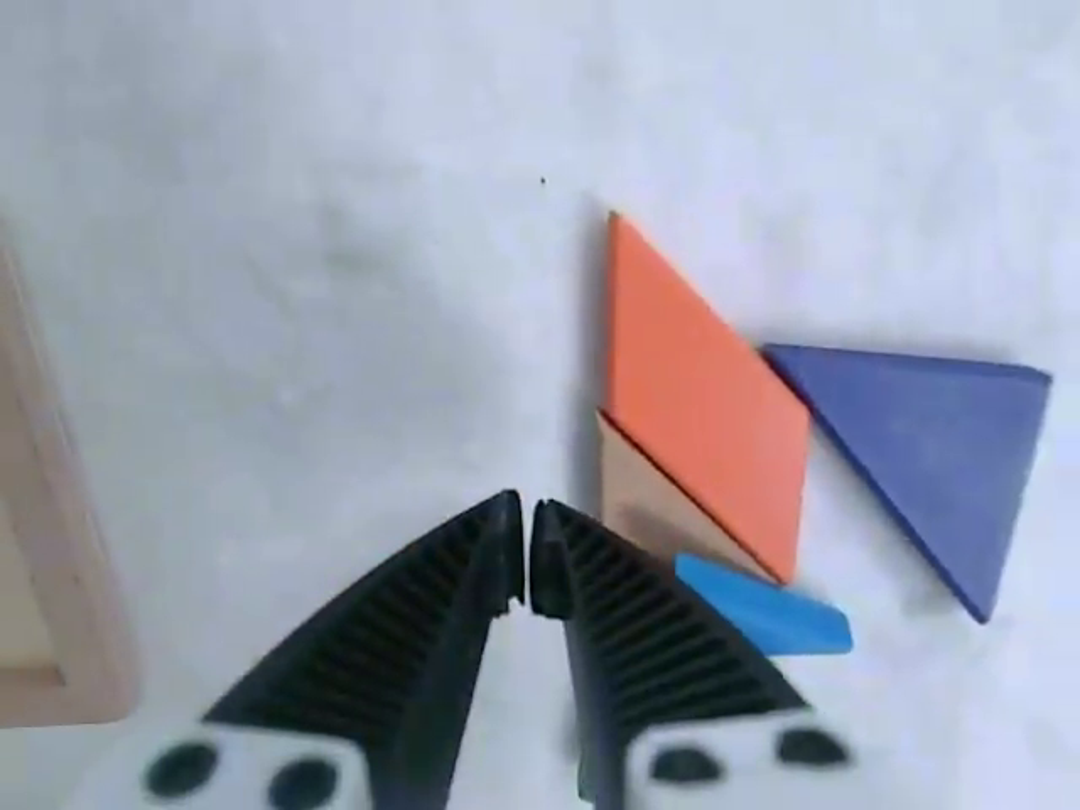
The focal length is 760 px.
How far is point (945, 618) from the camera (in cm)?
15.0
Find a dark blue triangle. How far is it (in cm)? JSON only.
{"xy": [928, 441], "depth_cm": 13.0}
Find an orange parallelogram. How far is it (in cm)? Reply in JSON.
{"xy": [699, 407], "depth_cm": 13.0}
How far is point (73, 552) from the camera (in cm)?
15.2
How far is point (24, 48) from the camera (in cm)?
12.2
